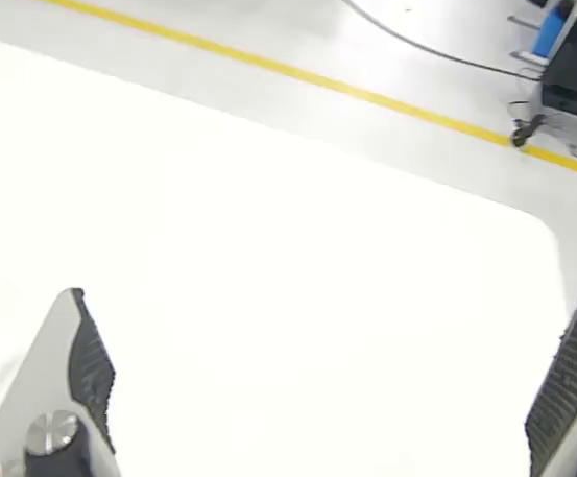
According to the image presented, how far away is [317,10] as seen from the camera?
2488mm

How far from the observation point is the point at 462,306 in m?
0.361

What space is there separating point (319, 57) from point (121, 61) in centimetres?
82.1

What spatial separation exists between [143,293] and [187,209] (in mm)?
85

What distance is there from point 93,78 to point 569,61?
211.6 cm

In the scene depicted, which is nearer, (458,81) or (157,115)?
(157,115)

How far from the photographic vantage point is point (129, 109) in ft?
1.474

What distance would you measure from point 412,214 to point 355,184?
0.184 feet

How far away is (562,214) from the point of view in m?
1.688

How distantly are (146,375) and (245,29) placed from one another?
85.17 inches

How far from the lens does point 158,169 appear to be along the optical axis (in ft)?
1.323

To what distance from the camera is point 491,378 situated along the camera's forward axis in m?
0.322

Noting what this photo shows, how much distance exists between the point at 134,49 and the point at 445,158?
4.046 feet

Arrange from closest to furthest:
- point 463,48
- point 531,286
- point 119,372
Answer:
1. point 119,372
2. point 531,286
3. point 463,48

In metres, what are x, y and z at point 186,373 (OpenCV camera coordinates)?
(-0.059, 0.075, 0.288)

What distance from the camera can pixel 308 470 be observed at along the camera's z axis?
26.1 cm

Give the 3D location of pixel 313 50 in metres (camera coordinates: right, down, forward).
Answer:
(0.110, -0.835, 2.178)

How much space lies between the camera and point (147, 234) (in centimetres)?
35.4

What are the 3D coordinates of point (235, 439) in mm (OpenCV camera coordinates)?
(-29, 106, 266)

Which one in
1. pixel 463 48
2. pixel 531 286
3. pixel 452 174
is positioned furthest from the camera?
pixel 463 48

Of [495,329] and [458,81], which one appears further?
[458,81]

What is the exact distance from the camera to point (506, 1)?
3270 mm
